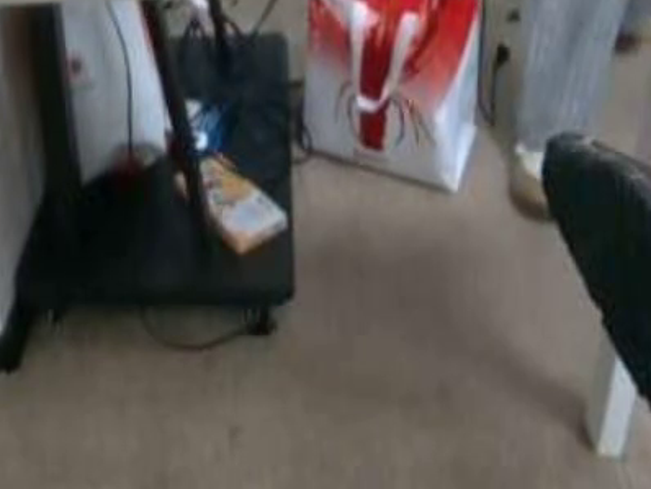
the depth at the spot at (x=507, y=287)? Tell me briefly.

1.279 metres from the camera.

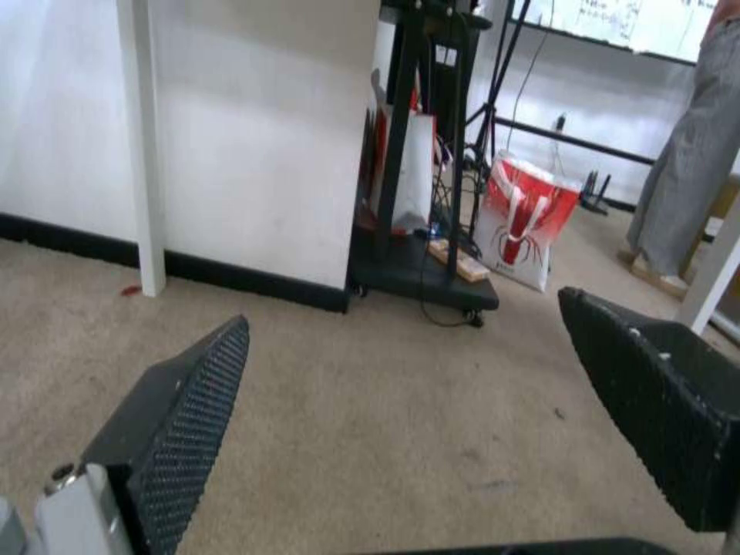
the depth at the spot at (x=547, y=284)? Tell me briefly.

1.379 metres from the camera.

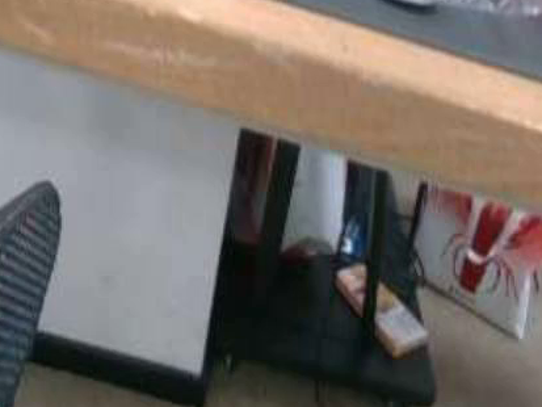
the depth at the spot at (x=55, y=16)? Tell me briefly.

0.185 metres from the camera.

